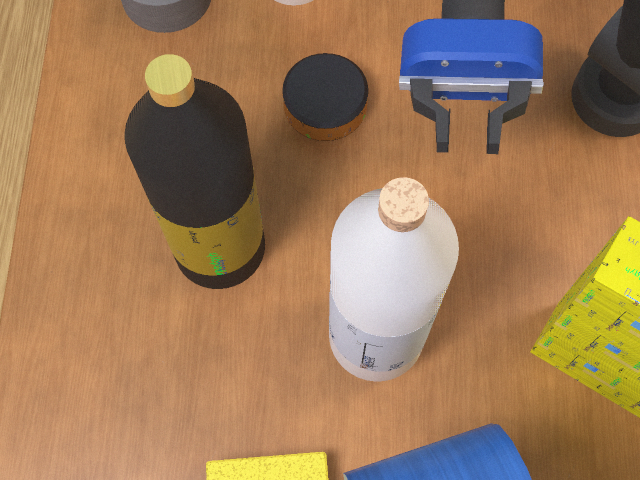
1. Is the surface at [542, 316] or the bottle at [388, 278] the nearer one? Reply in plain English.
Comparing the surface at [542, 316] and the bottle at [388, 278], the smaller distance from the camera belongs to the bottle at [388, 278].
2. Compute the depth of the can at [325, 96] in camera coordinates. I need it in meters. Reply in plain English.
The picture puts the can at [325, 96] at a depth of 0.897 meters.
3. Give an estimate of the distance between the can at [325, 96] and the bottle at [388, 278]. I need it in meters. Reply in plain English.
The distance of the can at [325, 96] from the bottle at [388, 278] is about 0.345 meters.
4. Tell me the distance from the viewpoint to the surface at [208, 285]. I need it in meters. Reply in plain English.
The surface at [208, 285] has a depth from the camera of 0.855 meters.
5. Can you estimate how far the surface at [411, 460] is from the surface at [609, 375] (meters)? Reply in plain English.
Measured point to point, the surface at [609, 375] and the surface at [411, 460] are 0.292 meters apart.
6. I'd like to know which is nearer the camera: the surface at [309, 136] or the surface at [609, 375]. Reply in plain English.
Looking at the surface at [309, 136] and the surface at [609, 375], what sits nearer the lens is the surface at [609, 375].
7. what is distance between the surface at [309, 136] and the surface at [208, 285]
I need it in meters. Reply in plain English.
A straight line from the surface at [309, 136] to the surface at [208, 285] would be 0.182 meters long.
